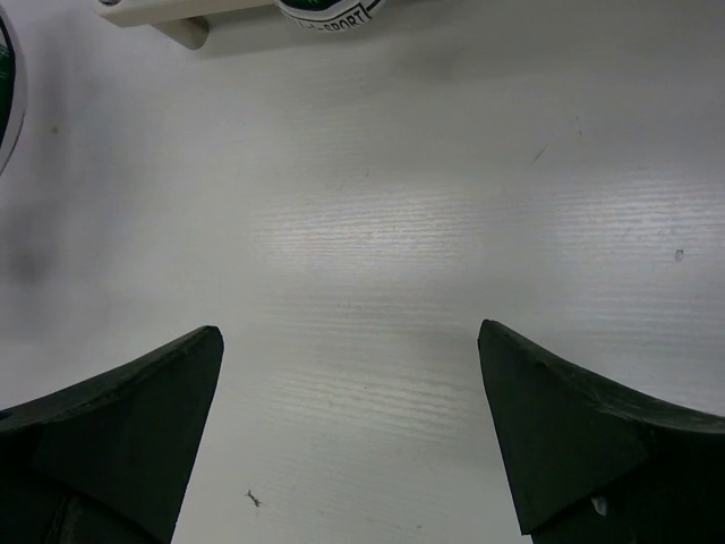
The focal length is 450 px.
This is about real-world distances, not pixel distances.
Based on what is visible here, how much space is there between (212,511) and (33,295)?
0.243 m

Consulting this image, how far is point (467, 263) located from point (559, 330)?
0.059 m

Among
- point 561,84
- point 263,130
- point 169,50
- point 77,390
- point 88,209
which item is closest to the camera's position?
point 77,390

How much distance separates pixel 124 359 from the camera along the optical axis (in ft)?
1.131

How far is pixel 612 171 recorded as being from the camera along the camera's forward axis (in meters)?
0.222

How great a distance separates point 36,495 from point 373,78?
257 mm

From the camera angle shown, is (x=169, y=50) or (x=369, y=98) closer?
(x=369, y=98)

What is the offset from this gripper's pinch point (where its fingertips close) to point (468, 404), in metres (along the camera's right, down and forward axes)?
(0.063, 0.052, 0.100)

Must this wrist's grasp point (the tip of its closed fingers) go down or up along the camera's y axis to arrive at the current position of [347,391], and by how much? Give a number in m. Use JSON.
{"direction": "down", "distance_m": 0.052}

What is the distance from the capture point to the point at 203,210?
0.314 metres

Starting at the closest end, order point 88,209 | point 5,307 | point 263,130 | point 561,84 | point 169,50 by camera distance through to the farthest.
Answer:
1. point 561,84
2. point 263,130
3. point 169,50
4. point 88,209
5. point 5,307

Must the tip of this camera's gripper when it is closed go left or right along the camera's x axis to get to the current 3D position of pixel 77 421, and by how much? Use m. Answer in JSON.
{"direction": "left", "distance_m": 0.043}

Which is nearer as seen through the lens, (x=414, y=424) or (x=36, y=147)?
(x=414, y=424)

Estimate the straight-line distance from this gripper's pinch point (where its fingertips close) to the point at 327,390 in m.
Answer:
0.142

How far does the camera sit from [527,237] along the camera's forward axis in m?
0.237

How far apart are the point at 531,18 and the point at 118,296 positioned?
0.338 meters

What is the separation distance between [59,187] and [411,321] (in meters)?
0.318

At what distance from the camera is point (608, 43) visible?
22.2 cm

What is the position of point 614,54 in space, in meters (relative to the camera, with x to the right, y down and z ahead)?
(0.125, -0.110, 0.221)

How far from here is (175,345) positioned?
12.1 cm

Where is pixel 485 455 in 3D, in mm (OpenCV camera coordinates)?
(67, 99, 245)

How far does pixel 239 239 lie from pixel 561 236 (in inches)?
7.89

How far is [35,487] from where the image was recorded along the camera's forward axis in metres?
0.066

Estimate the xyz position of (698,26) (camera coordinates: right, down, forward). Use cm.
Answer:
(15.7, -11.7, 20.9)

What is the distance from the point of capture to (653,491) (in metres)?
0.061

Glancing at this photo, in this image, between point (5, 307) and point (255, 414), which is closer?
point (255, 414)

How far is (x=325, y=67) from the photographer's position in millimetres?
279
